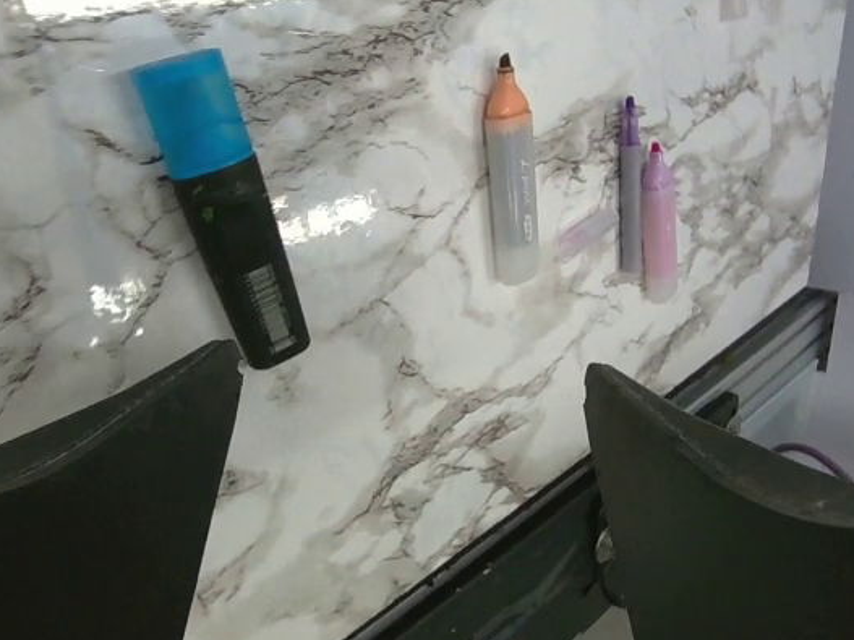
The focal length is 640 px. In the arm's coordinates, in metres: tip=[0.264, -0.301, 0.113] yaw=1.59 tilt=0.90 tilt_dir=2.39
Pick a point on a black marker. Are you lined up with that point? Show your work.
Black marker: at (188, 96)
Where the gripper would land if lowered straight down: (246, 305)
Error right in the picture ≈ -0.014 m
Error up in the picture ≈ 0.066 m
Picture right, in the arm's axes = (cos(yaw), sin(yaw)) = (cos(1.59), sin(1.59)) = (-0.019, 1.000)
Picture up, in the arm's axes = (-sin(yaw), cos(yaw)) = (-1.000, -0.019)
Move = error right × picture right + error up × picture up = -0.014 × (-0.019, 1.000) + 0.066 × (-1.000, -0.019) = (-0.066, -0.015) m
Goal = tip + move = (0.264, -0.301) + (-0.066, -0.015) = (0.198, -0.316) m
Length of the move = √((-0.066)² + (-0.015)²) = 0.068 m
Lined up (within 0.02 m)? 0.068 ≥ 0.02, so no
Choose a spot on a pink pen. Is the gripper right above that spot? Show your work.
Pink pen: at (660, 182)
Where the gripper would land if lowered straight down: (246, 305)
Error right in the picture ≈ 0.254 m
Error up in the picture ≈ 0.024 m
Picture right, in the arm's axes = (cos(yaw), sin(yaw)) = (cos(1.59), sin(1.59)) = (-0.019, 1.000)
Picture up, in the arm's axes = (-sin(yaw), cos(yaw)) = (-1.000, -0.019)
Move = error right × picture right + error up × picture up = 0.254 × (-0.019, 1.000) + 0.024 × (-1.000, -0.019) = (-0.029, 0.254) m
Goal = tip + move = (0.264, -0.301) + (-0.029, 0.254) = (0.235, -0.047) m
Length of the move = √((-0.029)² + 0.254²) = 0.256 m
Lined up (within 0.02 m)? 0.256 ≥ 0.02, so no
